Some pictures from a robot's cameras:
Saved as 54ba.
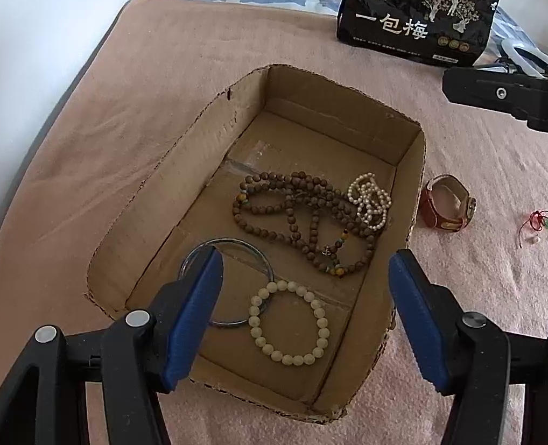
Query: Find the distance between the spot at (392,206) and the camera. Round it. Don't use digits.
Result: Twenty-eight centimetres.
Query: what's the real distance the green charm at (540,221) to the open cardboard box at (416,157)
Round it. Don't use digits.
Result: Twenty-one centimetres.
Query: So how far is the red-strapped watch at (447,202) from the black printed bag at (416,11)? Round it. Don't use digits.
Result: Twenty-nine centimetres.
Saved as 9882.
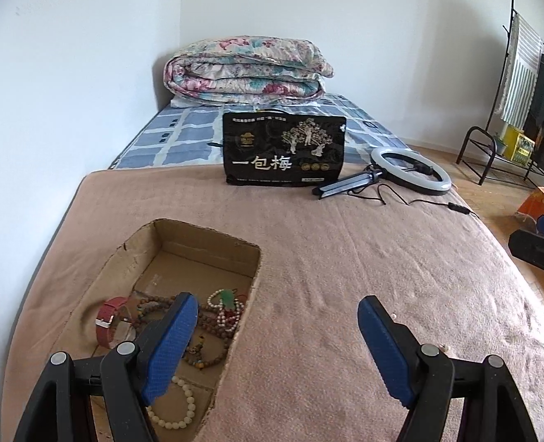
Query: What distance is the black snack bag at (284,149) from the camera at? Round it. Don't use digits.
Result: Forty-seven centimetres.
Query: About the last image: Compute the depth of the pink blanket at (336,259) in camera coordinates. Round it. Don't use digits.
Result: Thirty-seven centimetres.
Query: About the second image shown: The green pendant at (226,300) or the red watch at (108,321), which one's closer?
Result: The red watch.
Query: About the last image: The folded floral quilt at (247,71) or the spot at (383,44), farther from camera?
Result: The spot at (383,44).
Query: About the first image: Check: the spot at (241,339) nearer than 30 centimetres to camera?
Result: Yes.
